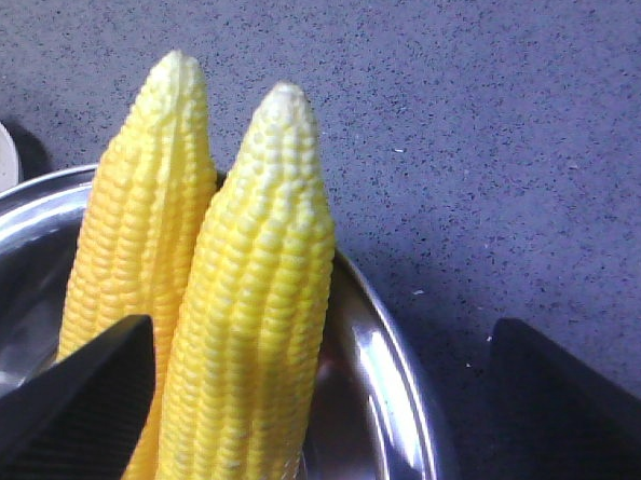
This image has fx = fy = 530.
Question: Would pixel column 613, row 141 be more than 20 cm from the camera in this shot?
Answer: yes

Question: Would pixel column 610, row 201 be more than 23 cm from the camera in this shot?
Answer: yes

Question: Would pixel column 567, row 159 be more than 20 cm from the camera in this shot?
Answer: yes

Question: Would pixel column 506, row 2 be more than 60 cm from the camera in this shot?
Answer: no

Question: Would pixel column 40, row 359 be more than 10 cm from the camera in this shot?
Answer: yes

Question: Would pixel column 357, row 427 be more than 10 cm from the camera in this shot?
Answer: yes

